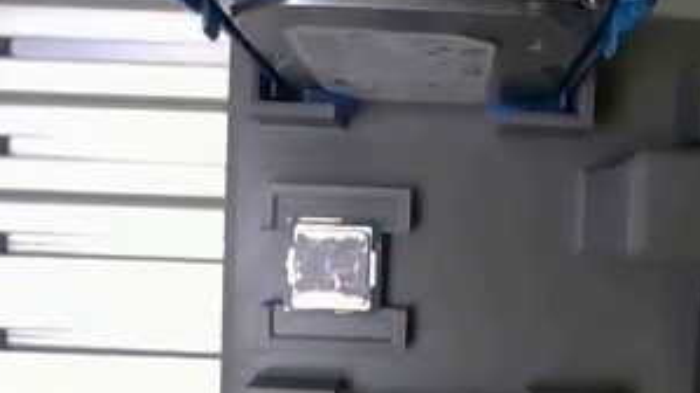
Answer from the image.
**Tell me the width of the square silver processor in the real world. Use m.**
0.035m

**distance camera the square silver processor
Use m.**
0.355m

